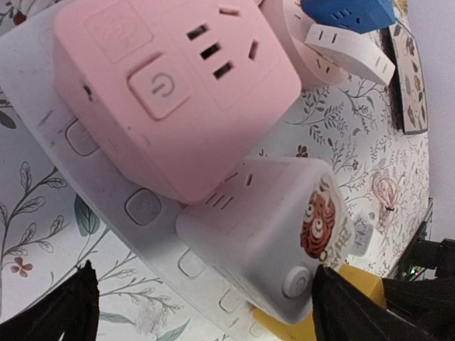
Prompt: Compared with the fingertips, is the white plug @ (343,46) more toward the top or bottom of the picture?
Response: Top

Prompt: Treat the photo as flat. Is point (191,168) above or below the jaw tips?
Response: Above

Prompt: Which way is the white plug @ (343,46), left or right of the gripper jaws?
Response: Right

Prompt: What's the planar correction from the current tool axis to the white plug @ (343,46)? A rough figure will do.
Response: Right: 3 in and up: 3 in

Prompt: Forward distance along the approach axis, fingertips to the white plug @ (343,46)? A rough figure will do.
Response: About 4 in

